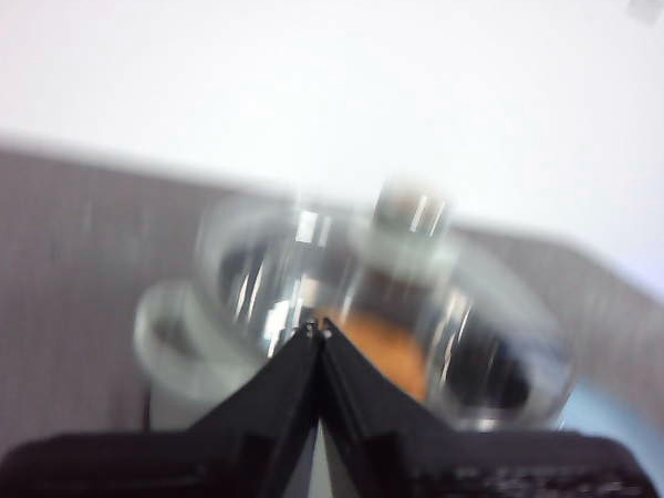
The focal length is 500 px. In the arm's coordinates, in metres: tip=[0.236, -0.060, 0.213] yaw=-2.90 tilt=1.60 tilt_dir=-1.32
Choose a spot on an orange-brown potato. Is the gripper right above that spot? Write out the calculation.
Orange-brown potato: pixel (387, 344)
Spot straight below the gripper: below the picture
Gap right in the picture ~ 0.084 m
Gap up in the picture ~ 0.204 m
Picture right, in the arm's axes = (cos(yaw), sin(yaw)) = (cos(-2.90), sin(-2.90)) = (-0.971, -0.239)
Picture up, in the arm's axes = (-sin(yaw), cos(yaw)) = (0.239, -0.971)
Move = gap right * picture right + gap up * picture up = 0.084 * (-0.971, -0.239) + 0.204 * (0.239, -0.971) = (-0.033, -0.218) m
New position = tip + move = (0.236, -0.060) + (-0.033, -0.218) = (0.203, -0.278) m
Length of the move = sqrt((-0.033)**2 + (-0.218)**2) = 0.220 m
Lined up (within 0.02 m)? 0.220 >= 0.02, so no
